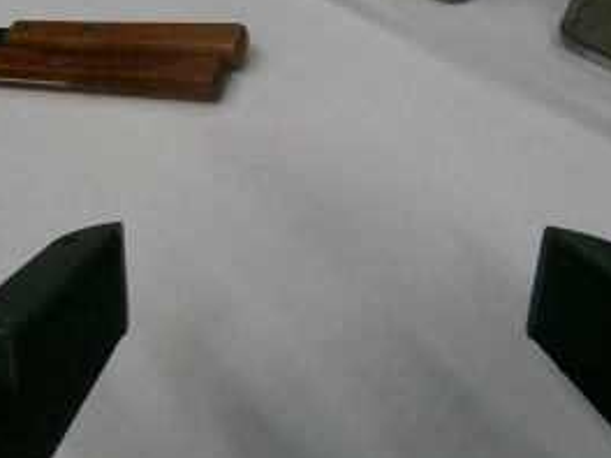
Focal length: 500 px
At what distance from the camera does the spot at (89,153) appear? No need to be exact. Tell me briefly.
About 0.16 m from the camera.

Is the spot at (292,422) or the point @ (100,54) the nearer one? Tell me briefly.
The spot at (292,422).

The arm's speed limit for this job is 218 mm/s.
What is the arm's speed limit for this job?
218 mm/s

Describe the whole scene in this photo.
A pale, plain surface fills most of the view, with two dark gripper fingers reaching in from the left and right edges. Two brown wooden handles with rivets lie side by side at the upper left. Part of a dark greyish object shows at the upper right corner, and a small bit of something dark is cut off by the top edge.

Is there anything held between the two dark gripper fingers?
No, the space between the fingers is empty.

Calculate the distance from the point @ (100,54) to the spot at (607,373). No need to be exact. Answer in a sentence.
It's about 0.18 m.

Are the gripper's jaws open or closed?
Open

